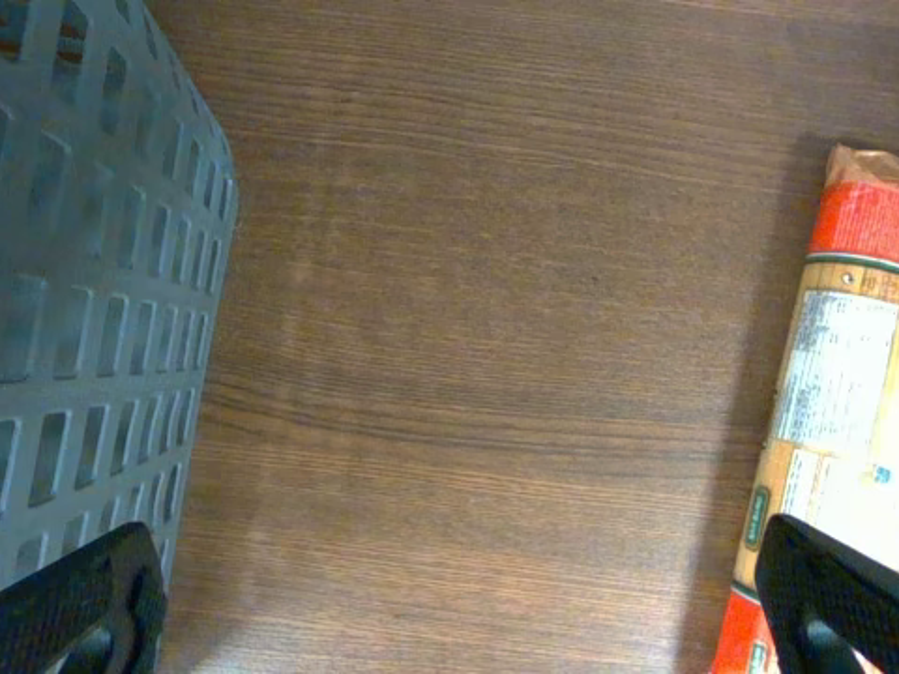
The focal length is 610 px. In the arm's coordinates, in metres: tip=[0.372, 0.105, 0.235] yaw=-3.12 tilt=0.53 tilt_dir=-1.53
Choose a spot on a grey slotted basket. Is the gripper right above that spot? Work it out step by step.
Grey slotted basket: pixel (51, 186)
Spot straight below the gripper: (467, 430)
Gap right in the image ~ -0.122 m
Gap up in the image ~ 0.084 m
Image right, in the arm's axes = (cos(yaw), sin(yaw)) = (cos(-3.12), sin(-3.12)) = (-1.000, -0.022)
Image up, in the arm's axes = (-sin(yaw), cos(yaw)) = (0.022, -1.000)
Move = gap right * image right + gap up * image up = -0.122 * (-1.000, -0.022) + 0.084 * (0.022, -1.000) = (0.124, -0.081) m
New position = tip + move = (0.372, 0.105) + (0.124, -0.081) = (0.496, 0.024) m
Length of the move = sqrt(0.124**2 + (-0.081)**2) = 0.148 m
Lined up (within 0.02 m)? 0.148 >= 0.02, so no
